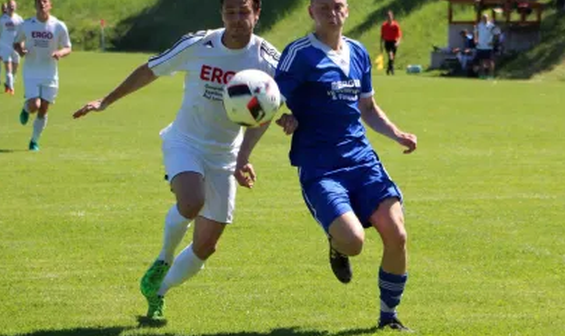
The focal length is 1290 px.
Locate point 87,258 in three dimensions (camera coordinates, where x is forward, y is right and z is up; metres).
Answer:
(10.36, -1.55, -0.72)

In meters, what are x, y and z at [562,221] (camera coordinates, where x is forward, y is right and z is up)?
(12.12, 2.64, -0.51)

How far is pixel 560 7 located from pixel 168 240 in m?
35.5

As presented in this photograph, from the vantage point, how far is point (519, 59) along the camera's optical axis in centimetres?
4033

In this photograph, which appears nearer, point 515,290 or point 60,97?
point 515,290

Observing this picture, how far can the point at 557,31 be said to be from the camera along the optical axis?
1601 inches

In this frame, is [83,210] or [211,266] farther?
[83,210]

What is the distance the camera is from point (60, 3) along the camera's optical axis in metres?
60.7

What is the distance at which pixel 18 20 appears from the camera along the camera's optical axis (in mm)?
30489

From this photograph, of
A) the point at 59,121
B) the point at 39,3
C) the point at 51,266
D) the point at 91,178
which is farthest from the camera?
the point at 59,121

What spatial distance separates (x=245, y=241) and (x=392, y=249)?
12.1 feet

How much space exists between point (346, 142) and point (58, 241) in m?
4.19

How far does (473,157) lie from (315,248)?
7.30 meters

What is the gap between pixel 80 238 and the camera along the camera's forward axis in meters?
11.3

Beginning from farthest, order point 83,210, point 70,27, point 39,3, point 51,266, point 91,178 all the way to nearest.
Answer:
point 70,27 > point 39,3 > point 91,178 > point 83,210 > point 51,266

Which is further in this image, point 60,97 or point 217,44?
point 60,97

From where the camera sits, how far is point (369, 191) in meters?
7.64

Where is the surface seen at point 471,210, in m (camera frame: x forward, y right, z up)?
(12.93, 1.90, -0.43)

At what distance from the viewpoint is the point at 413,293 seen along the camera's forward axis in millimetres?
8931

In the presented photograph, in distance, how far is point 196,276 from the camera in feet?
31.6

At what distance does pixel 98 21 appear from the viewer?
60.0m

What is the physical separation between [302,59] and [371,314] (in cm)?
175

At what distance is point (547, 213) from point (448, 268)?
310 centimetres
